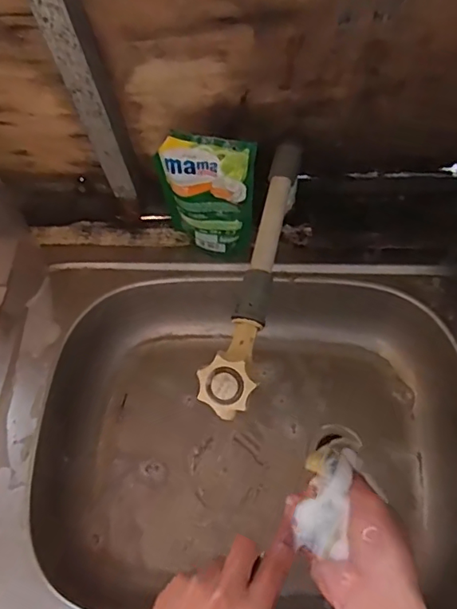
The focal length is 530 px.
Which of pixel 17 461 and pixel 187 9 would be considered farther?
pixel 17 461

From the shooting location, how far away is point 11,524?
21.02 inches

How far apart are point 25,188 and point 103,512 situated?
0.444 metres

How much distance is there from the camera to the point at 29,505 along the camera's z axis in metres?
0.550

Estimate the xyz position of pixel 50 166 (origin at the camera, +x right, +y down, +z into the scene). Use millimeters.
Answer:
(-232, -179, 677)

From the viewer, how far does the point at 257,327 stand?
19.73 inches

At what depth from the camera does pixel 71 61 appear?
46.7 cm

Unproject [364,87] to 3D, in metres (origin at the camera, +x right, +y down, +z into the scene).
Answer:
(0.139, -0.223, 0.542)

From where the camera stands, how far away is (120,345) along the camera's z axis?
694mm

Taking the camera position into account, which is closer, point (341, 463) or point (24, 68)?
point (341, 463)

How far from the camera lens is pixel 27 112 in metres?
0.588

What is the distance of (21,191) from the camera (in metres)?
0.732

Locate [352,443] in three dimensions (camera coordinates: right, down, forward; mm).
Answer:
(106, 119, 464)

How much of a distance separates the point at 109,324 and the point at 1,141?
260mm

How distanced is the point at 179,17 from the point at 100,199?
31.5 cm

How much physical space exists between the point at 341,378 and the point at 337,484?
0.973 feet

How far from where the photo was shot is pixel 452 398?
0.607 meters

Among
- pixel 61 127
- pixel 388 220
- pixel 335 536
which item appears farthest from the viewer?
pixel 388 220

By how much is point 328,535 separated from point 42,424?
1.116 feet

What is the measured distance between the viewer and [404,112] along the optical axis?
57.5cm

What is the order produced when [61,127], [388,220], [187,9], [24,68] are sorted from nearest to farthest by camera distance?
[187,9]
[24,68]
[61,127]
[388,220]

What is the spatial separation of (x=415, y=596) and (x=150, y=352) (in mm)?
440

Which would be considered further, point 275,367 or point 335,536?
point 275,367
